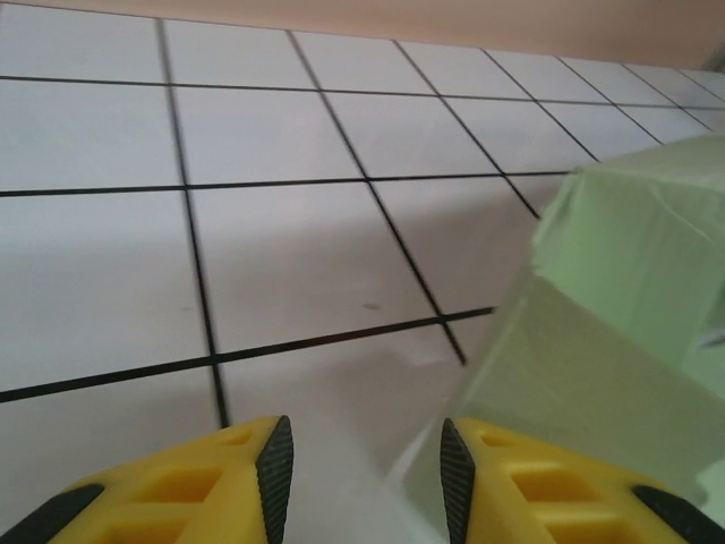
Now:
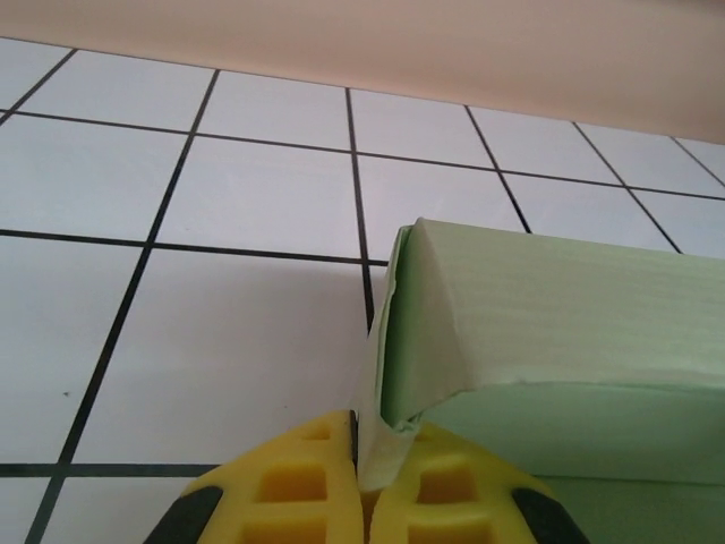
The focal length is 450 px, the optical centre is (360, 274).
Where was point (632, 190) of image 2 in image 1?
[540, 103]
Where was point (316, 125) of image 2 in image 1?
[276, 68]
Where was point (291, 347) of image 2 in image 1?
[342, 253]
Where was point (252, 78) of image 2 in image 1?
[194, 26]
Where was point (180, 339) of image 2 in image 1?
[253, 260]
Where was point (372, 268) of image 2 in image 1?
[375, 185]
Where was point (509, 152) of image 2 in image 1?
[442, 79]
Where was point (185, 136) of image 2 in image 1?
[162, 89]
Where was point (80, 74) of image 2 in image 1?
[14, 30]
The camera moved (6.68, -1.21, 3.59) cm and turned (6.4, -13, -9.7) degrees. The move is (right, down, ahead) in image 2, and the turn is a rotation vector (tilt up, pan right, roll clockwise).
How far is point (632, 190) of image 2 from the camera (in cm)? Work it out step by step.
Same point in image 1: (540, 103)
Lens distortion: small
With the camera's turn undone = (540, 103) rotated by (-6.4, 13, 9.7) degrees = (690, 184)
Shift in x = 690 - 632 = 58 px
Pixels from centre = 690 - 360 = 330 px
Depth = (focal length * move right - pixels from centre * move ahead) / shift = (450 * 6.68 - 330 * 3.59) / 58 = (3006 - 1184.7) / 58 = 1821.3 / 58 = 31.4 cm
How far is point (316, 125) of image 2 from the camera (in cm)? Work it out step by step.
Same point in image 1: (276, 68)
Lens distortion: small
With the camera's turn undone = (276, 68) rotated by (-6.4, 13, 9.7) degrees = (410, 125)
Shift in x = 410 - 316 = 94 px
Pixels from centre = 410 - 360 = 50 px
Depth = (focal length * move right - pixels from centre * move ahead) / shift = (450 * 6.68 - 50 * 3.59) / 94 = (3006 - 179.5) / 94 = 2826.5 / 94 = 30.1 cm
